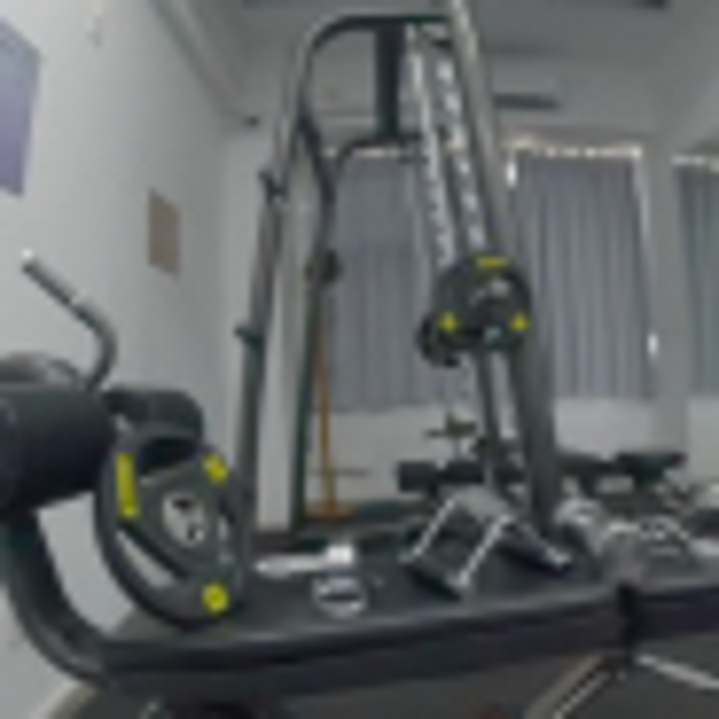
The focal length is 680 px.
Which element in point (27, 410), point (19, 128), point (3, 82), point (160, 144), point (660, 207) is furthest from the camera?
point (660, 207)

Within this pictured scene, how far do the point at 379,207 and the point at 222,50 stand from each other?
1.580 meters

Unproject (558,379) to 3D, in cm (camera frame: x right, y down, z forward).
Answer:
(134.5, 10.8, 453.6)

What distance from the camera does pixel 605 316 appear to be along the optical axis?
4.530 m

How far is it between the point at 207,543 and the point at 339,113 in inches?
149.27

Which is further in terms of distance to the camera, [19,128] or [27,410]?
[19,128]

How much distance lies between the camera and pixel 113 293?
2.399 metres

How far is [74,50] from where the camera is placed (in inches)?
75.59

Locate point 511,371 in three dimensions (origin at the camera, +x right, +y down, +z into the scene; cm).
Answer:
(48.2, 3.0, 215.8)

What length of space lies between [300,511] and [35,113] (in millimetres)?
2535

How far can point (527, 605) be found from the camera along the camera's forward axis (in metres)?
0.733

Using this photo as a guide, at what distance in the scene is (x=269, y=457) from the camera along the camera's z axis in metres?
4.106

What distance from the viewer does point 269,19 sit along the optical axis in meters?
3.729

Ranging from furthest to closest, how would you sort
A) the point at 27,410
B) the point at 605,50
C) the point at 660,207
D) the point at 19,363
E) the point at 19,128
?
the point at 660,207 > the point at 605,50 > the point at 19,128 > the point at 19,363 > the point at 27,410

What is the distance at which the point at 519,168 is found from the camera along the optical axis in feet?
15.097

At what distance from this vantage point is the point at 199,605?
2.560ft

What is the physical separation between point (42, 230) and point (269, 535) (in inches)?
96.30

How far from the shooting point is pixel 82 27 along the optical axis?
6.384 ft

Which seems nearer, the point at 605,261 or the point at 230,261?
the point at 230,261

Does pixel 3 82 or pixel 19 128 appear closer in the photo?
pixel 3 82

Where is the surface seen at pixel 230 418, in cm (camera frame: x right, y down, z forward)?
(-76.8, 32.0, 401.0)

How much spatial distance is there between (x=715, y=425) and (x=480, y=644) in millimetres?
4424

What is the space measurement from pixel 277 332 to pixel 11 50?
2.752 m
